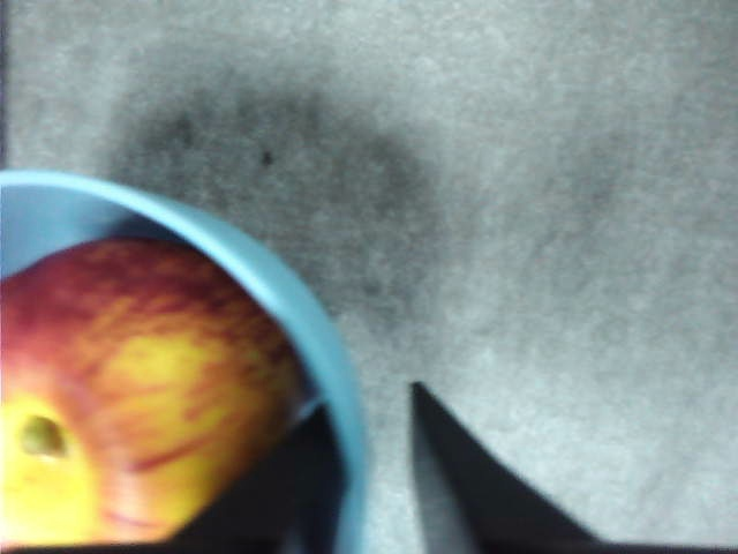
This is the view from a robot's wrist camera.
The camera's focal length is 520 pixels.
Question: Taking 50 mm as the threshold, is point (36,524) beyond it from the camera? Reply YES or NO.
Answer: YES.

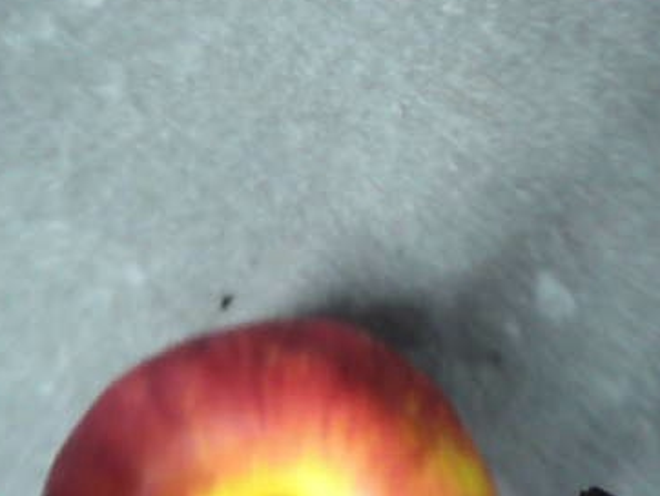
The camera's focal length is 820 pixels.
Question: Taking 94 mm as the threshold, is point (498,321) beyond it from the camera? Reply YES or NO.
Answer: YES.

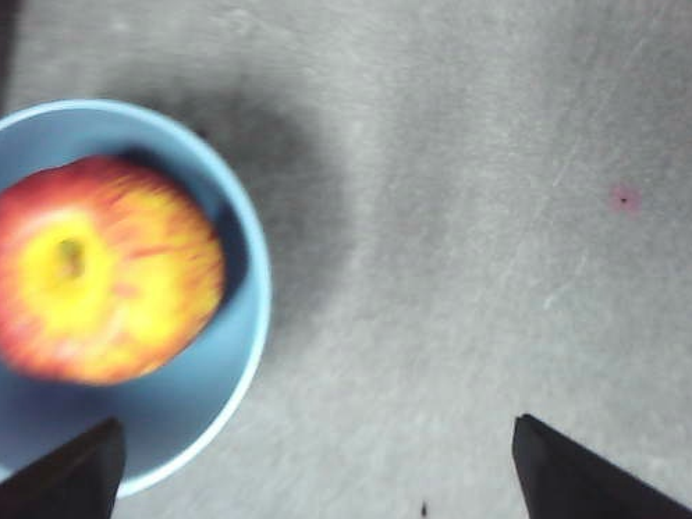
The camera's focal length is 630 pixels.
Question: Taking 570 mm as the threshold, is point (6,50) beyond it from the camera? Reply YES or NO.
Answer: NO.

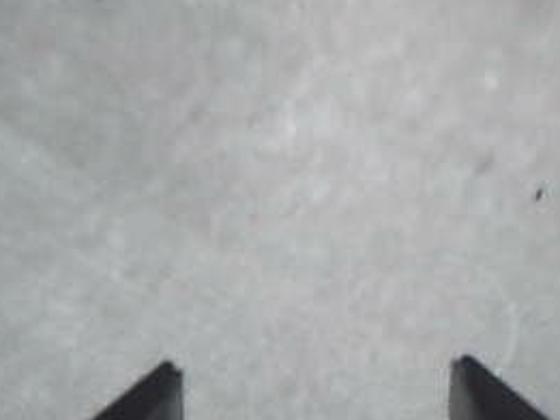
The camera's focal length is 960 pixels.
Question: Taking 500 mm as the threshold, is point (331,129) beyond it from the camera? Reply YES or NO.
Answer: NO.

